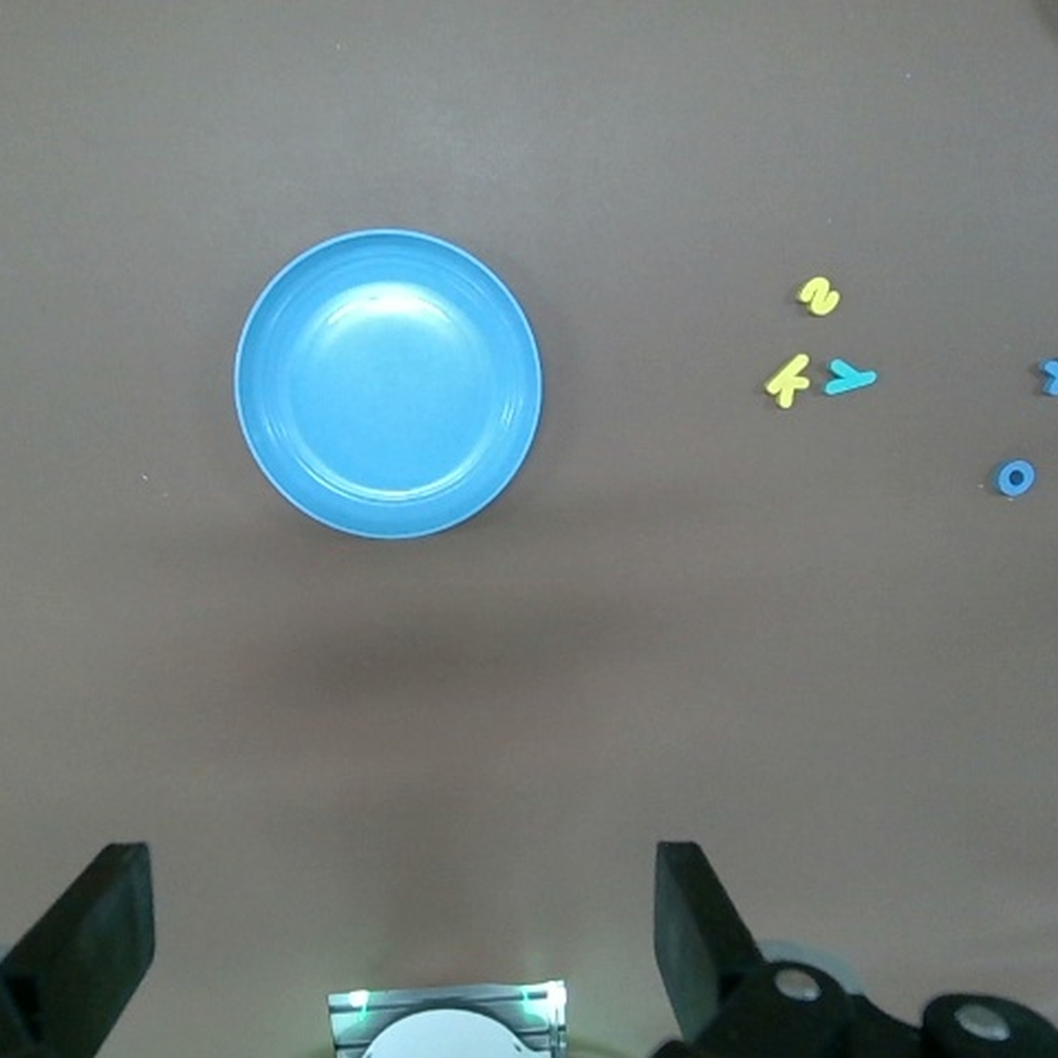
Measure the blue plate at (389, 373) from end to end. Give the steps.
Real size ≈ 19.8 cm
Edge pixels: (389, 230), (389, 536)
Apparent size = 536 − 230 = 306 px
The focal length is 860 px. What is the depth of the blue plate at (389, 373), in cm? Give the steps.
Distance = focal length × real size / apparent size = 860 × 19.8 / 306 = 55.6 cm
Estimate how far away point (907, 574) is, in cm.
61.8
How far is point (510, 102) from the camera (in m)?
0.533
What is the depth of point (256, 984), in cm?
69.8
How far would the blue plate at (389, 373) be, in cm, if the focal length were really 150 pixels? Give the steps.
Distance = focal length × real size / apparent size = 150 × 19.8 / 306 = 9.7 cm
